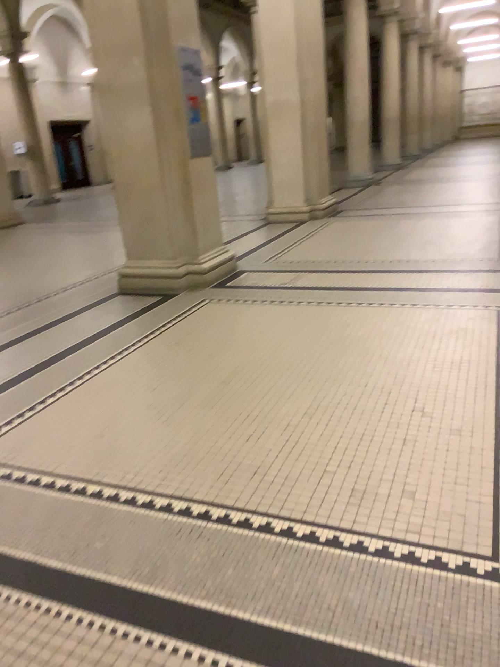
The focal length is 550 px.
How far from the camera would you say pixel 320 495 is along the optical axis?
2.05 meters

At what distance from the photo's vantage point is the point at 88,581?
69.2 inches

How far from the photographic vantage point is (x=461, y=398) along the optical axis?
266 centimetres

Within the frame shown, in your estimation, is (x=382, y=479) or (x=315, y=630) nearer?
(x=315, y=630)

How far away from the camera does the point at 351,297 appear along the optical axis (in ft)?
14.7

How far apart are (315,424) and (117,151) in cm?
338

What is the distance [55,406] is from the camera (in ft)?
9.98

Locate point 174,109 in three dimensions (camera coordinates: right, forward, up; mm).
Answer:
(-648, 4793, 1888)

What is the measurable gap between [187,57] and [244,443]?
3.78 meters

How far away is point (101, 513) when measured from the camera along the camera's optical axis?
2080mm

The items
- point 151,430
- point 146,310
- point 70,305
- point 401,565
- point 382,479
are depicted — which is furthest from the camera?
point 70,305

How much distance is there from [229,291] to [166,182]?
3.73 ft

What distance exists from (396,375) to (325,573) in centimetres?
149

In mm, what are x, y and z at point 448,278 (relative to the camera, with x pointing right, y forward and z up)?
(1666, 4602, 396)

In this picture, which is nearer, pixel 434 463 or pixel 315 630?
pixel 315 630

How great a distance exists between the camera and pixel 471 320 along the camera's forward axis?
3672 millimetres

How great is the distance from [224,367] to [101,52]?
3059 millimetres

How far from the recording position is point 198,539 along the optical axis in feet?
6.19

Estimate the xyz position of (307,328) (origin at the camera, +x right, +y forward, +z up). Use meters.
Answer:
(0.41, 3.83, -0.01)

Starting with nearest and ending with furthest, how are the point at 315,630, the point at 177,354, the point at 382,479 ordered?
the point at 315,630 → the point at 382,479 → the point at 177,354

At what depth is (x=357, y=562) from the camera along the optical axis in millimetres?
1713

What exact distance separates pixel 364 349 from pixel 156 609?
2126 mm

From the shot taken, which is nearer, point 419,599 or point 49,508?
point 419,599
